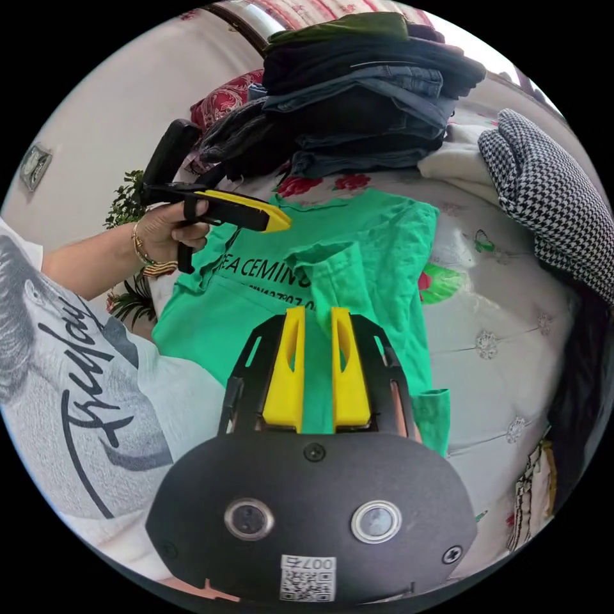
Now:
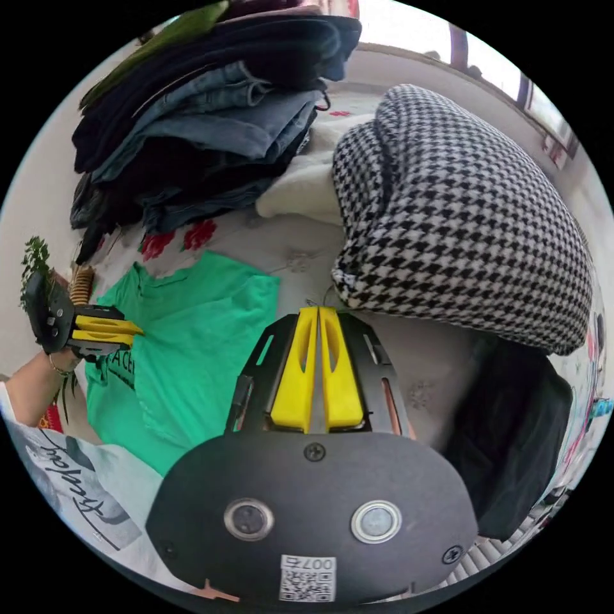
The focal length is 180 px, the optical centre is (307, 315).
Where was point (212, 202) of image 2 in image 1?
[369, 158]
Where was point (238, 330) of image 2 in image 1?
[413, 240]
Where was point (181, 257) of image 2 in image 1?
[335, 193]
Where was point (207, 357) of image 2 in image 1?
[377, 259]
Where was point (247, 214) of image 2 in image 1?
[401, 174]
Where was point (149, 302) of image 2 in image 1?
[296, 221]
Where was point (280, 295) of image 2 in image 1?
[443, 228]
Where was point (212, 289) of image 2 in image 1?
[383, 211]
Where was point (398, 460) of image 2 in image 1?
on the gripper
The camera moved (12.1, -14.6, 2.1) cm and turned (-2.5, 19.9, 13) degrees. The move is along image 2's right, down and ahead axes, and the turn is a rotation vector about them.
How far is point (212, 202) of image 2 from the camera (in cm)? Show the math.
In image 1: (369, 158)
Lens distortion: too large to triangulate
Depth ≈ 25.5 cm
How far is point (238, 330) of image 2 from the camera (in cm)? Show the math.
In image 1: (413, 240)
Lens distortion: too large to triangulate
Depth ≈ 20.7 cm
